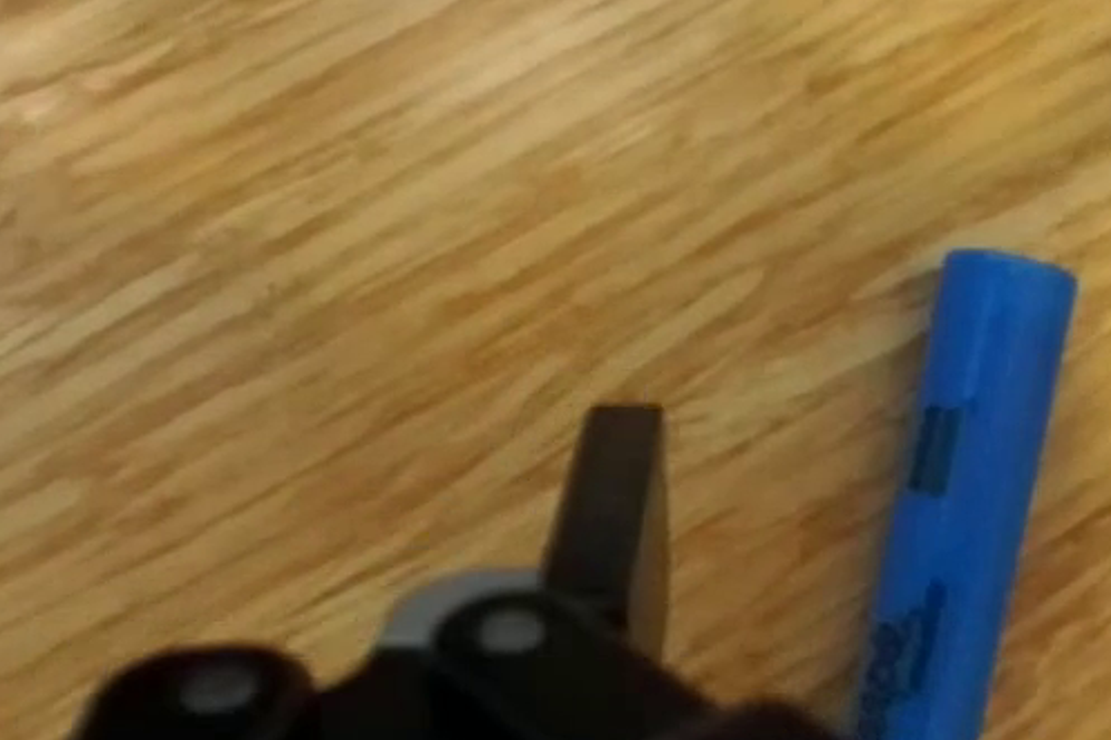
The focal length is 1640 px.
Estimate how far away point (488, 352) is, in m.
0.216
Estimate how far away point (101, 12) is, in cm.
21.3
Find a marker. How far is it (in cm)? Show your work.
Pixel: (966, 515)
Edges: (890, 512), (1021, 539)
Span in pixels = sqrt((1021 - 890)^2 + (539 - 512)^2) = 134 px
Real span ≈ 1.7 cm
Depth = focal length * real span / span in pixels = 1640 * 1.7 / 134 = 20.8 cm
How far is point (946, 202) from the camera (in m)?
0.229
